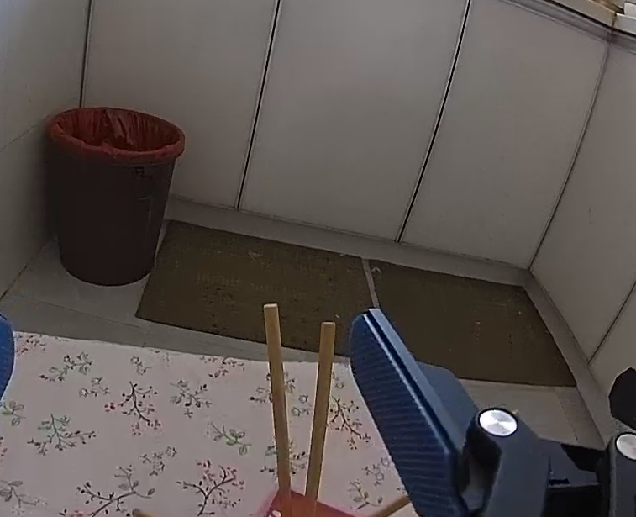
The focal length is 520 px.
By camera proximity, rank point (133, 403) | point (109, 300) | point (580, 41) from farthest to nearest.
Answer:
point (580, 41)
point (109, 300)
point (133, 403)

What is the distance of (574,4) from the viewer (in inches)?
38.94

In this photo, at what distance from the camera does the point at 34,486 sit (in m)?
0.344

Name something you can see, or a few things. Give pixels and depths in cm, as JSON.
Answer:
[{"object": "tablecloth", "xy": [102, 485], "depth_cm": 37.0}]

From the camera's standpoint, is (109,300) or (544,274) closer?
(109,300)

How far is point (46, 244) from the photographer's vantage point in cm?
101.9

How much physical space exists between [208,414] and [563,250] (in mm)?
1060

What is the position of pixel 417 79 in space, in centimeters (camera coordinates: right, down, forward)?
(22.9, -37.6, 107.2)

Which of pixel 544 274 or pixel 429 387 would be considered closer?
pixel 429 387

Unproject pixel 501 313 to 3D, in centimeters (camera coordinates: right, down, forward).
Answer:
(48.1, 15.0, 129.0)

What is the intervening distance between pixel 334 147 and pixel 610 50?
0.749 meters

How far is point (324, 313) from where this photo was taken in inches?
43.72

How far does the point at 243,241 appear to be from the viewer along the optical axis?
125.5 cm

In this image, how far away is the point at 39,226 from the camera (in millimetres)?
960

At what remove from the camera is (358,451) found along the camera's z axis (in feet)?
1.579

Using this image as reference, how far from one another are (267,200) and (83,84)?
0.504m

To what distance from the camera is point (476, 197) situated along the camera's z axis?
123.7cm

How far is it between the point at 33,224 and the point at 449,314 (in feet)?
3.147
